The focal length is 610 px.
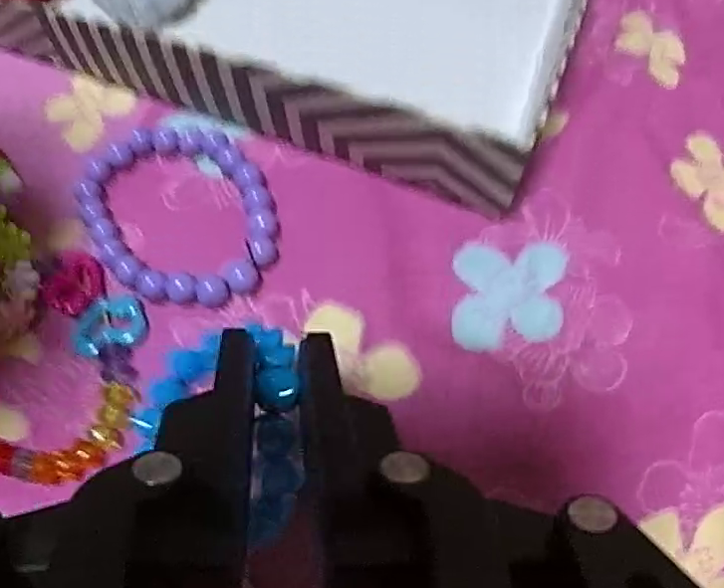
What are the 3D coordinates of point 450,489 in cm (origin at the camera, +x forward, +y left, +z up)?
(8.1, -1.3, -2.7)

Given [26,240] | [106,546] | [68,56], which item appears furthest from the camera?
[68,56]

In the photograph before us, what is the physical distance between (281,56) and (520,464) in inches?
6.59

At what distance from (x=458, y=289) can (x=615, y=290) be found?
5.1 centimetres

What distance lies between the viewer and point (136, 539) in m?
0.069

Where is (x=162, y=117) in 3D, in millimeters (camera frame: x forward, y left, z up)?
(209, 73, 64)

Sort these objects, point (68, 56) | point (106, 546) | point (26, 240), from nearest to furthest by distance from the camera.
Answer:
point (106, 546), point (26, 240), point (68, 56)

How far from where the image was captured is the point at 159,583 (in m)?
0.071

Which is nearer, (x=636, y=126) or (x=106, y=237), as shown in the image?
(x=106, y=237)

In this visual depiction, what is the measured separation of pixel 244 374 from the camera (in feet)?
0.348

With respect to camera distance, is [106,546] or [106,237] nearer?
[106,546]

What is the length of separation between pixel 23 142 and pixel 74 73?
3.9 centimetres

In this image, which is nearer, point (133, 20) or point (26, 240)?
point (26, 240)

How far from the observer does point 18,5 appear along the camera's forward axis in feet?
0.607

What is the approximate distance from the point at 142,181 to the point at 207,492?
0.145m

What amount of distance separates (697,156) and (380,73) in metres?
0.126

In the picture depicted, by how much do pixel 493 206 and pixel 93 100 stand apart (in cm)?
15.6

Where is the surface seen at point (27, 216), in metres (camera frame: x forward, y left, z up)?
(0.189, 0.116, 0.024)

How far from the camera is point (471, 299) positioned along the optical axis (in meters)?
0.178

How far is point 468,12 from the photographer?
23.1cm

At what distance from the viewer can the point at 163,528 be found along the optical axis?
74mm

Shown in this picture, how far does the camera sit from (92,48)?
192 mm

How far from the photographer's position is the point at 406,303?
177mm
